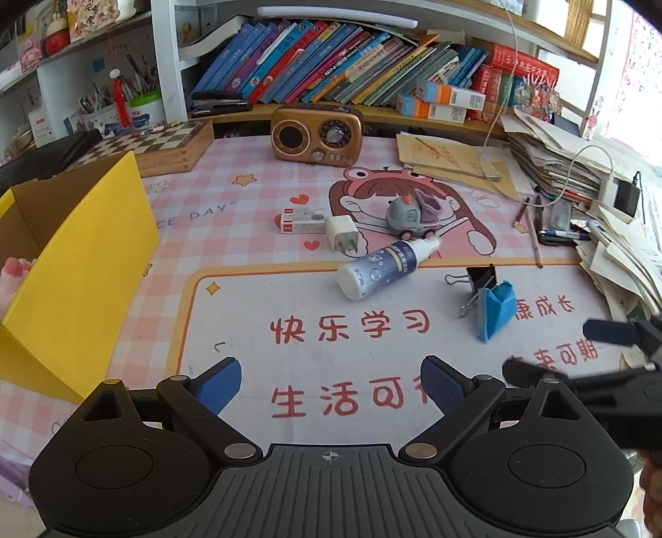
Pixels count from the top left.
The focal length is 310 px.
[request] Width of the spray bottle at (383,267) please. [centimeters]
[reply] 3.2 cm.
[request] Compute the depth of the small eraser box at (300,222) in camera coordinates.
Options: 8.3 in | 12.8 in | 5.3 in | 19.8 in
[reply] 12.8 in
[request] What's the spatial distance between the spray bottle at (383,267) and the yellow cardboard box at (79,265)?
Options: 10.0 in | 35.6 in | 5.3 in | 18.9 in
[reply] 10.0 in
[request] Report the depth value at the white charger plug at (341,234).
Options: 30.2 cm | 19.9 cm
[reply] 30.2 cm
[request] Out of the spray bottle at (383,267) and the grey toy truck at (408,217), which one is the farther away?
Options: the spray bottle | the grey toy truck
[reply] the grey toy truck
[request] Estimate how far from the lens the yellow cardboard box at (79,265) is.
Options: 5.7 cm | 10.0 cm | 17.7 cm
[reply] 17.7 cm
